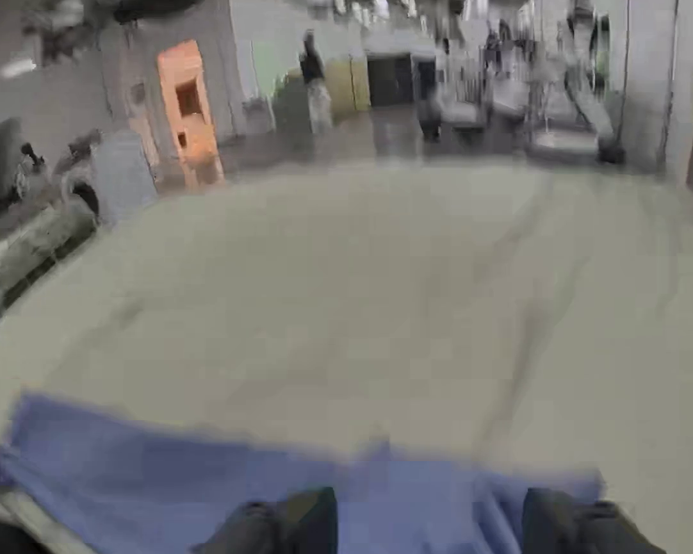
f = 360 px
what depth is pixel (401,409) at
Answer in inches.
Pixel (401,409) sits about 11.9 inches away.

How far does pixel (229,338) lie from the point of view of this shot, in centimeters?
I'd say 44.3 centimeters.

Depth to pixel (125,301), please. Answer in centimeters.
It's 61.9 centimeters away.

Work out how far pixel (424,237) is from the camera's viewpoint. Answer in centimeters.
The depth is 59.1 centimeters.

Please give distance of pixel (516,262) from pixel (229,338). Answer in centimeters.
roughly 40.4 centimeters

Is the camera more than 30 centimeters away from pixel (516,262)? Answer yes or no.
yes

